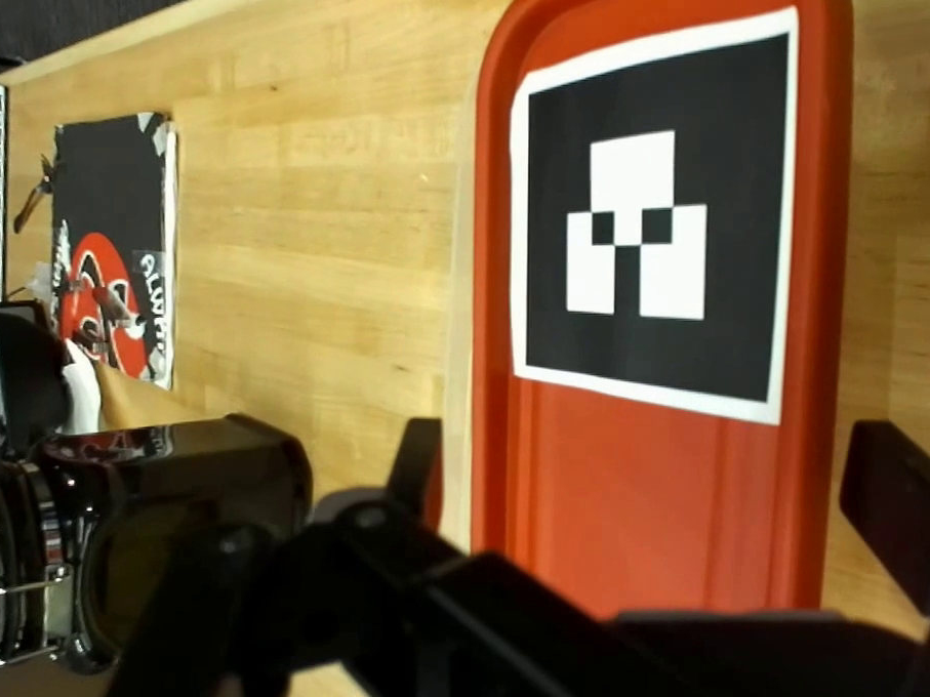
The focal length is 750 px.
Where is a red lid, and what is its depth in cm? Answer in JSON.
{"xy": [647, 441], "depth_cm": 20.9}
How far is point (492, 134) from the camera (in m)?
0.237
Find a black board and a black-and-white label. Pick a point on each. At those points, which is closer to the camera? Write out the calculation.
Black board: at (114, 195), depth ≈ 65.4 cm
Black-and-white label: at (652, 226), depth ≈ 20.0 cm
Compare the depths: 20.0 < 65.4
Closer to the camera: black-and-white label
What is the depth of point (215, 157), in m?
0.533
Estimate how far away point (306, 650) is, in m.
0.113
